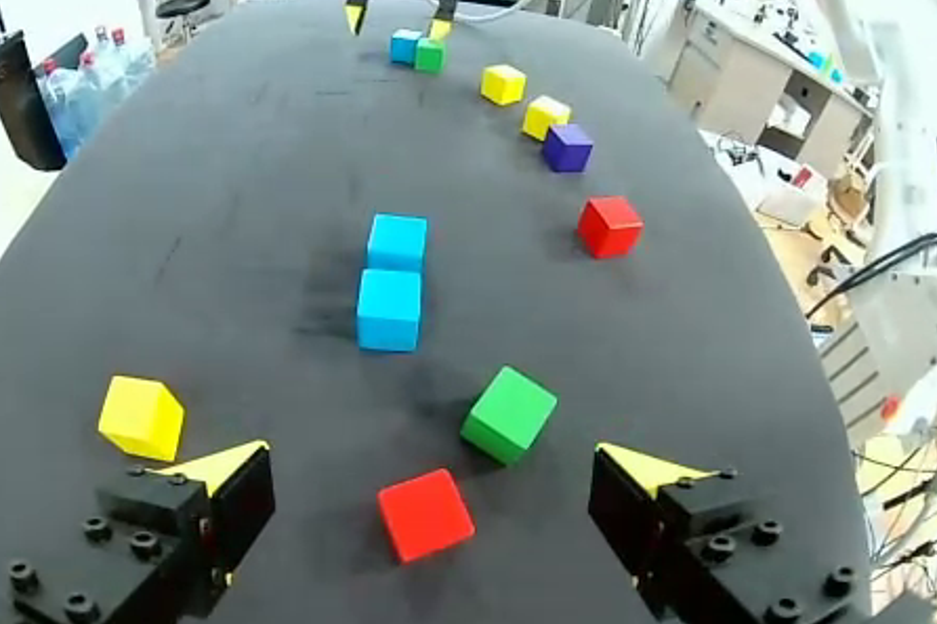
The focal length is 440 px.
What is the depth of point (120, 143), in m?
0.332
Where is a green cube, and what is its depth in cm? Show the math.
Pixel: (515, 406)
Opposite edges: (485, 453), (530, 381)
Span in the image = √((530 − 485)² + (453 − 381)²) = 85 px
Actual span ≈ 3.9 cm
Depth = focal length × actual span / span in the image = 440 × 3.9 / 85 = 20.2 cm
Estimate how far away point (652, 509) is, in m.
0.070
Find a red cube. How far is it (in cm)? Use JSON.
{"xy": [425, 515], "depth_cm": 15.3}
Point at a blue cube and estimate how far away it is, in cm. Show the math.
Pixel: (389, 295)
Opposite edges: (386, 349), (391, 271)
Span in the image = √((391 − 386)² + (349 − 271)²) = 78 px
Actual span ≈ 4.0 cm
Depth = focal length × actual span / span in the image = 440 × 4.0 / 78 = 22.6 cm
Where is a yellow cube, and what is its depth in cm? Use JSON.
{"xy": [141, 421], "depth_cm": 15.9}
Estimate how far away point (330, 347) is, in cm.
22.9
